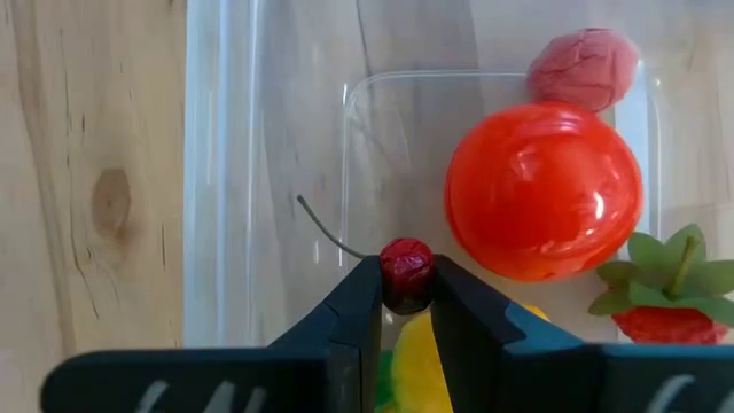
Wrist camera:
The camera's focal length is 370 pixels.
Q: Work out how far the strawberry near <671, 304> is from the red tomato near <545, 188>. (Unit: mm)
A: 54 mm
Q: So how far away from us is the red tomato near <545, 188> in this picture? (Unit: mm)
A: 99 mm
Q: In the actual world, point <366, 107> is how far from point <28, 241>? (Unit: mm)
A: 150 mm
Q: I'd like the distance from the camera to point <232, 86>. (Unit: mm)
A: 147 mm
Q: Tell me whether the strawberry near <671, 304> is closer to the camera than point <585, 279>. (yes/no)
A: yes
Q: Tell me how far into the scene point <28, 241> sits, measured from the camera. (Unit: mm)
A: 152 mm
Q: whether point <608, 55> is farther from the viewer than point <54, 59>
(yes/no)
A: no
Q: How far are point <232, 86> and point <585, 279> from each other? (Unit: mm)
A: 156 mm
